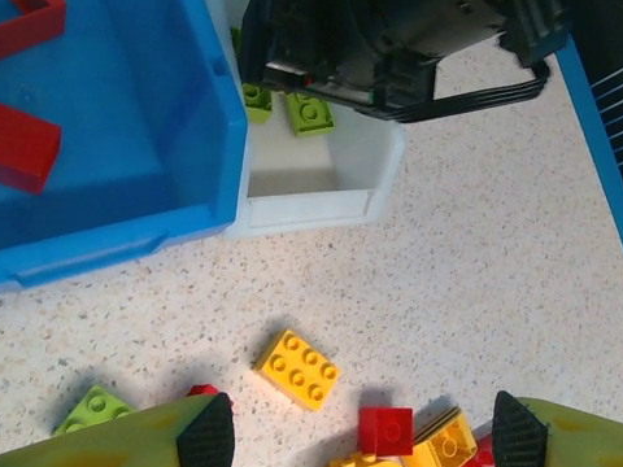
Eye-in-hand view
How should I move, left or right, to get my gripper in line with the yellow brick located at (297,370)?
Left.

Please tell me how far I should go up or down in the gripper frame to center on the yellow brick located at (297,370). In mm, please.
Down: 150 mm.

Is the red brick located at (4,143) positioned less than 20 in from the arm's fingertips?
Yes.

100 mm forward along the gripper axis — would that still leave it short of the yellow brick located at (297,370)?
Yes.

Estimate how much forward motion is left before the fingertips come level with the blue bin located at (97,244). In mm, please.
~151 mm.

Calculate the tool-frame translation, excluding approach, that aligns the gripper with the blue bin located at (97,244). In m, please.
Left: 0.133 m, down: 0.044 m.

